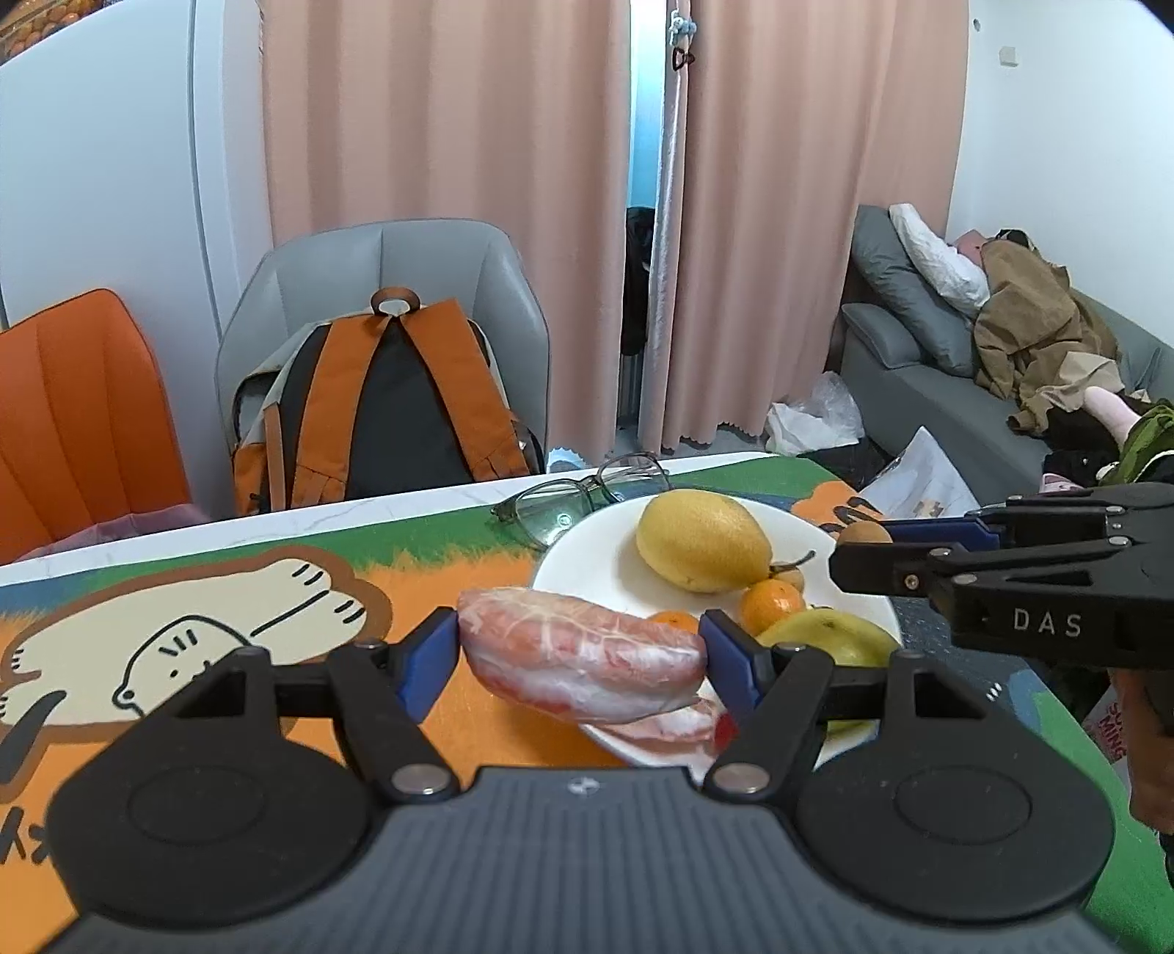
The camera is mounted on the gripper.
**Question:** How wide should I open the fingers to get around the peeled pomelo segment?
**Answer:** about 32 mm

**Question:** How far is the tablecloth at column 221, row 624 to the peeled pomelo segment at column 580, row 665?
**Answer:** about 288 mm

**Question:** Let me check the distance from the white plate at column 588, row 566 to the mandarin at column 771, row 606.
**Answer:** about 107 mm

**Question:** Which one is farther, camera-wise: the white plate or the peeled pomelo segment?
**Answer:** the white plate

